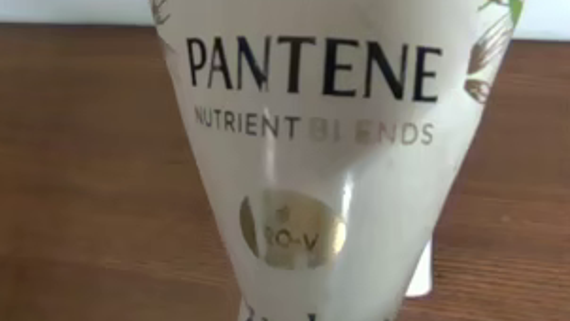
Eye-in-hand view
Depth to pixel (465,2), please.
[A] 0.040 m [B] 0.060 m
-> B
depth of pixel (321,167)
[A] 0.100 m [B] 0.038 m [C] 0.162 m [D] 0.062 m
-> D
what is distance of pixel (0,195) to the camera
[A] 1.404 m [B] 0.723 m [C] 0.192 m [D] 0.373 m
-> D
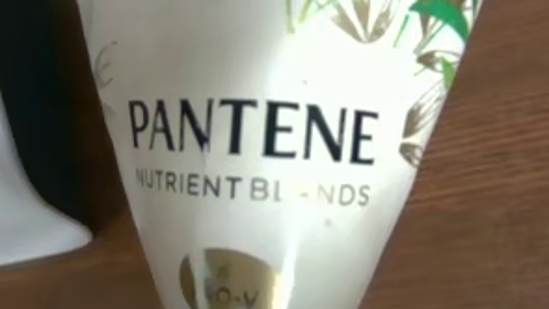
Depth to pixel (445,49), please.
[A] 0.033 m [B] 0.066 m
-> B
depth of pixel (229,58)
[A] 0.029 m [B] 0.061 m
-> B
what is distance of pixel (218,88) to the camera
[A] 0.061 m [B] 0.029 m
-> A
